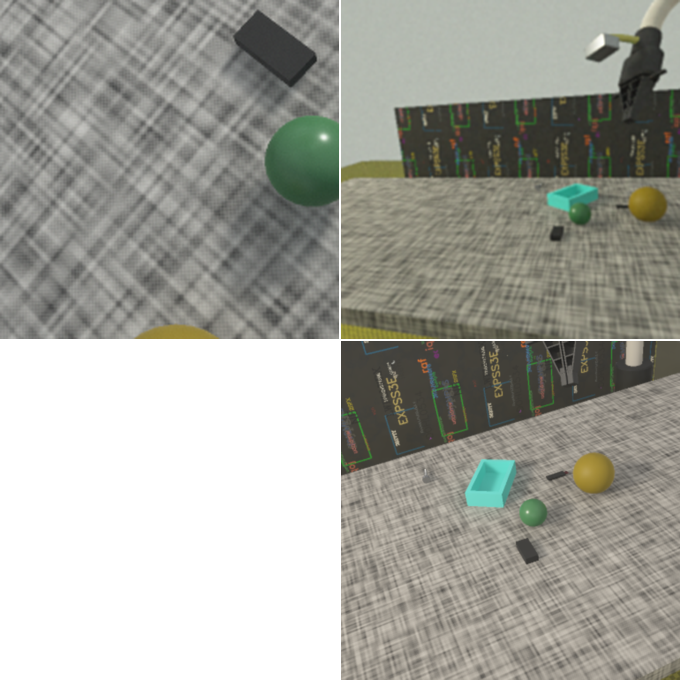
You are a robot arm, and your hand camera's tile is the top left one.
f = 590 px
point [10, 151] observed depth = 35 centimeters.
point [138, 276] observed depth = 32 centimeters.
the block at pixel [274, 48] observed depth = 31 centimeters.
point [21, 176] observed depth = 35 centimeters.
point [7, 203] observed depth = 35 centimeters.
